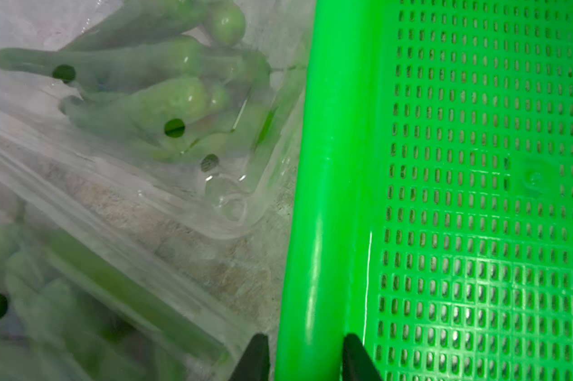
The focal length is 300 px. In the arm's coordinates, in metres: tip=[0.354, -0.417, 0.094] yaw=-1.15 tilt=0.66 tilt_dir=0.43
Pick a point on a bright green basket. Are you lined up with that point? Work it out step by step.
Bright green basket: at (537, 178)
Going straight down, the gripper lands at: (306, 345)
Offset right in the picture ≈ 0.134 m
Offset up in the picture ≈ 0.062 m
Picture right, in the arm's axes = (cos(yaw), sin(yaw)) = (cos(-1.15), sin(-1.15)) = (0.408, -0.913)
Picture up, in the arm's axes = (-sin(yaw), cos(yaw)) = (0.913, 0.408)
Move = offset right × picture right + offset up × picture up = 0.134 × (0.408, -0.913) + 0.062 × (0.913, 0.408) = (0.111, -0.097) m
Target = tip + move = (0.354, -0.417) + (0.111, -0.097) = (0.465, -0.514) m
Distance to move = √(0.111² + (-0.097)²) = 0.147 m
Lined up (within 0.02 m)? 0.147 ≥ 0.02, so no
